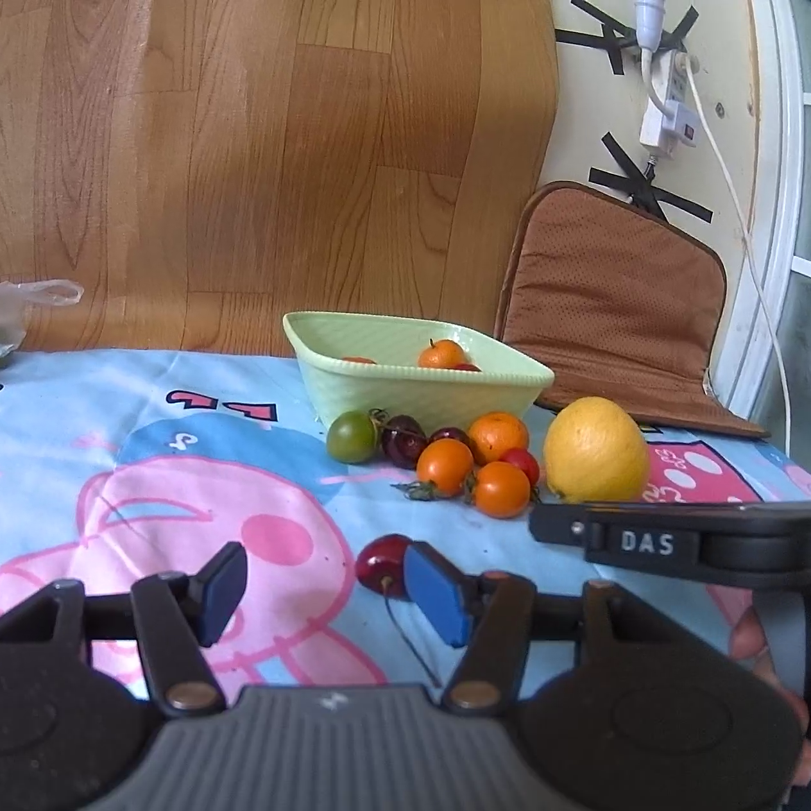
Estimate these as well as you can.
- Adding atmospheric haze in post, where far objects fade toward gray, which of the orange tomato at (498, 432) or the red fruit at (380, 560) would fade more toward gray?
- The orange tomato
- Which way, right or left in the image, would the green tomato at (351, 441) be shoved if the orange tomato at (498, 432) were pushed straight into it?
- Left
- Would the brown chair cushion at (611, 296) have to move rightward in the picture to reach its centre?
- No
- To push the brown chair cushion at (611, 296) aside, should the gripper travel along the right or left part of the frame?
- Right
